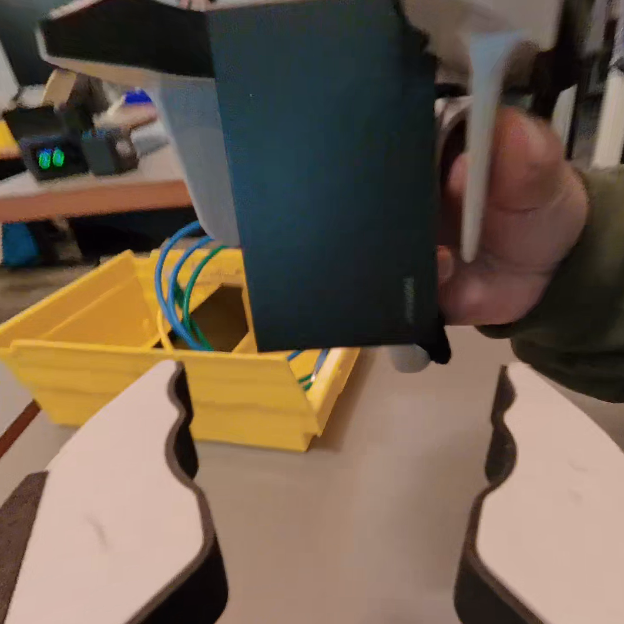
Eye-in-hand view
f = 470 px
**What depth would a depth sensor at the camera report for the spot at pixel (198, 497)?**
about 77 mm

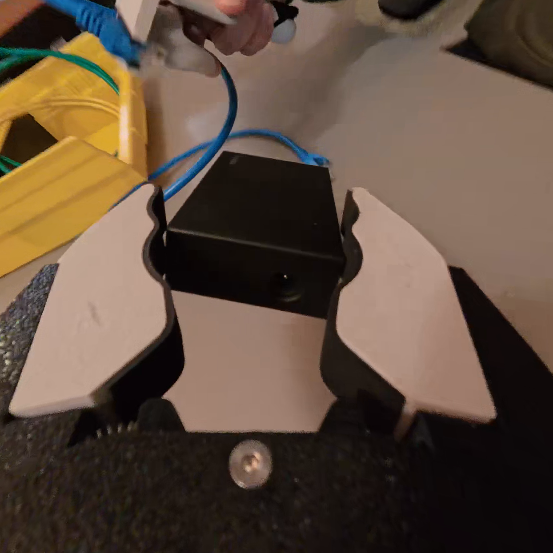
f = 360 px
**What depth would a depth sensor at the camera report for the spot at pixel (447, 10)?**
about 668 mm

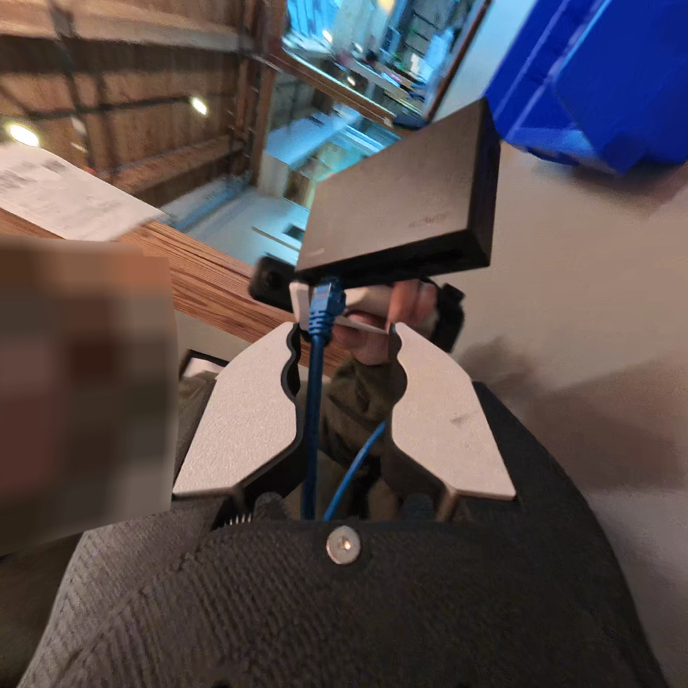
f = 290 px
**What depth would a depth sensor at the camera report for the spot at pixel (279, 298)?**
about 285 mm

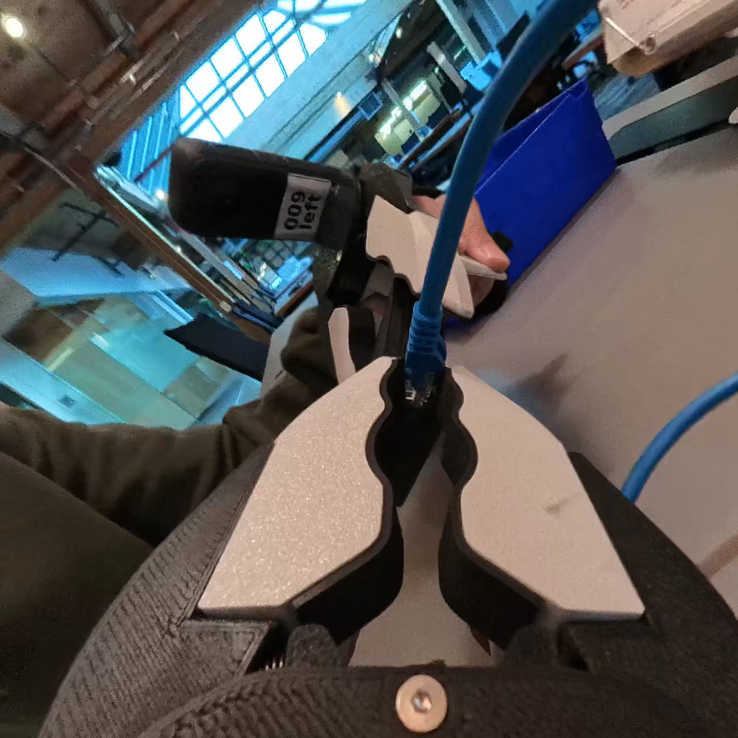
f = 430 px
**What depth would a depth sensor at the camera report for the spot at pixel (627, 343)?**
about 266 mm

